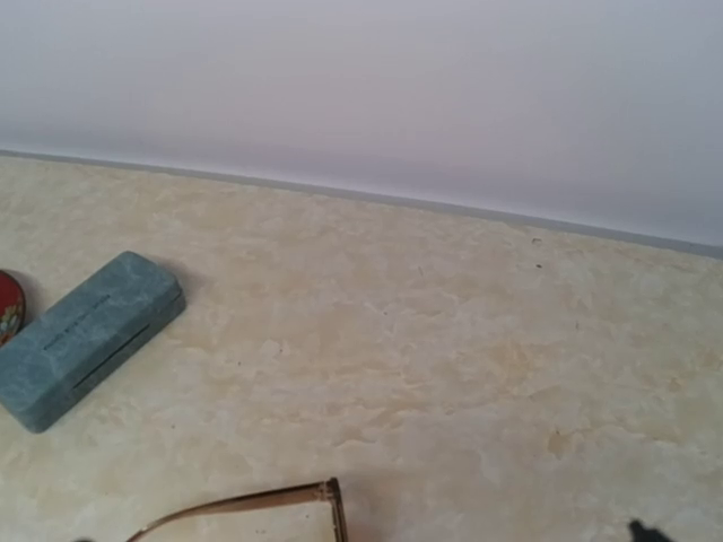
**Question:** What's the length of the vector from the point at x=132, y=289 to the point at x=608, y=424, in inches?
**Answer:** Around 14.5 in, point to point.

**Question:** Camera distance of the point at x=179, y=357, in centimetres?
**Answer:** 42.6 cm from the camera.

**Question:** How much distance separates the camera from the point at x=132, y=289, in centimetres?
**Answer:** I'd estimate 43.1 cm.

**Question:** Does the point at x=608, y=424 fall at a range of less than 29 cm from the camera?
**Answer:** no

